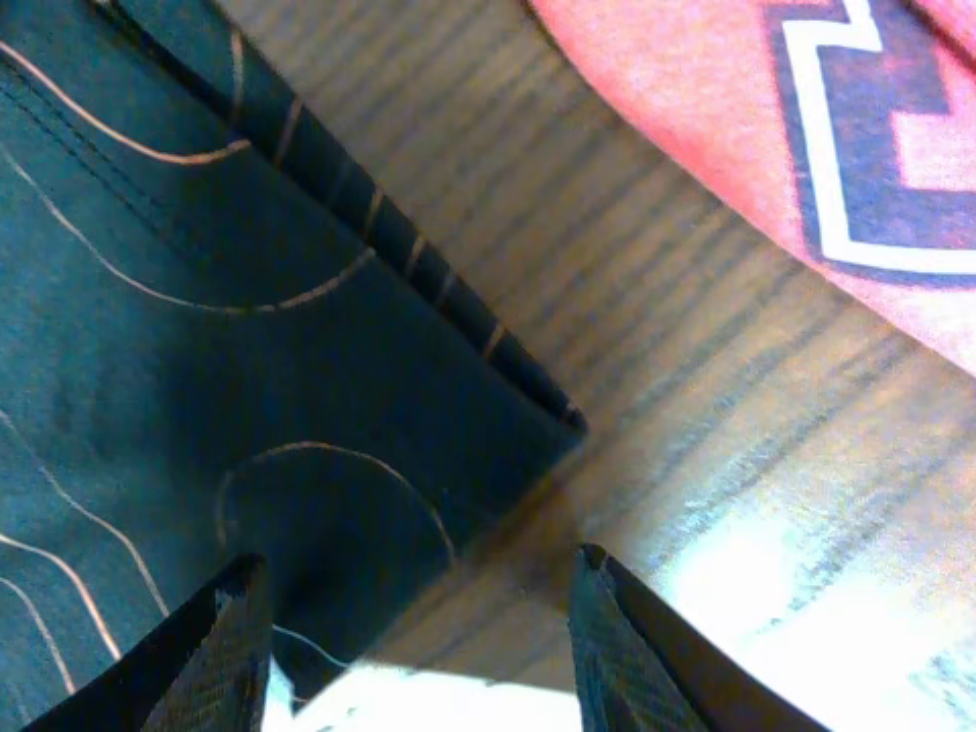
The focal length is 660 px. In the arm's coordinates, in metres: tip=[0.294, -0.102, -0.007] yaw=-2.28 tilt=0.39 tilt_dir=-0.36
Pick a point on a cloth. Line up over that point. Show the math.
Cloth: pixel (865, 114)
Spot straight below the gripper: (418, 590)
Offset right in the picture ≈ 0.055 m
Offset up in the picture ≈ 0.065 m
Picture right, in the arm's axes = (cos(yaw), sin(yaw)) = (cos(-2.28), sin(-2.28)) = (-0.651, -0.759)
Picture up, in the arm's axes = (-sin(yaw), cos(yaw)) = (0.759, -0.651)
Move = offset right * picture right + offset up * picture up = 0.055 * (-0.651, -0.759) + 0.065 * (0.759, -0.651) = (0.014, -0.084) m
Target = tip + move = (0.294, -0.102) + (0.014, -0.084) = (0.308, -0.186) m
Distance to move = sqrt(0.014^2 + (-0.084)^2) = 0.085 m
Lined up before moving (within 0.02 m)? 0.085 >= 0.02, so no
